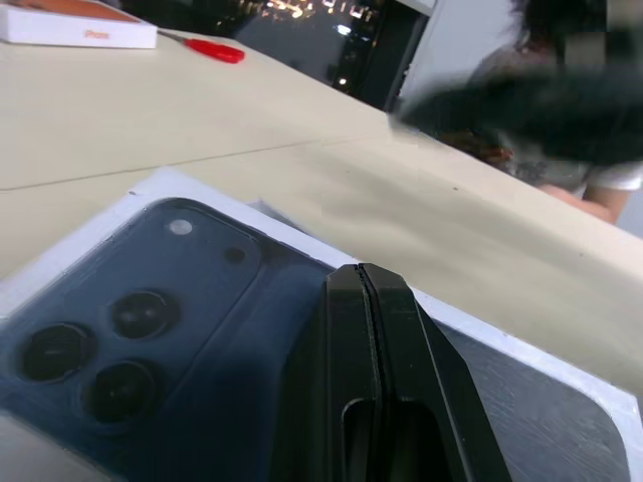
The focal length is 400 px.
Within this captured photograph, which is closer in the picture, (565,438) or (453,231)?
(565,438)

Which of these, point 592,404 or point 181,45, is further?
point 181,45

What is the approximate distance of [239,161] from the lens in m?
0.301

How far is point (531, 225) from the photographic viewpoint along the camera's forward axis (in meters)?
0.397

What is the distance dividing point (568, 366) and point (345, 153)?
12.24 inches

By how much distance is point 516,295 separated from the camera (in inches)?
10.18

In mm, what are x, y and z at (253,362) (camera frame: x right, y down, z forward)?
(-17, 29, 96)

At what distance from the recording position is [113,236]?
0.113 m

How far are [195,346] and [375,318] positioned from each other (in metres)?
0.049

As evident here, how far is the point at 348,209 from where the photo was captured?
0.288 metres

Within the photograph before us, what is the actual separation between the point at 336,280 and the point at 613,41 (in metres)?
0.155

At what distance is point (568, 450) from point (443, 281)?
0.493 ft

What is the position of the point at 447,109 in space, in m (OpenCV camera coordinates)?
(0.048, -0.051, 0.150)

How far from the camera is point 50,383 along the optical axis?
0.266 feet

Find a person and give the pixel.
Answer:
(593, 181)

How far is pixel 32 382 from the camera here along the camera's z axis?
3.15 inches

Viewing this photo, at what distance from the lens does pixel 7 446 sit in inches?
2.86

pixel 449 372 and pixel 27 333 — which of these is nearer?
pixel 449 372
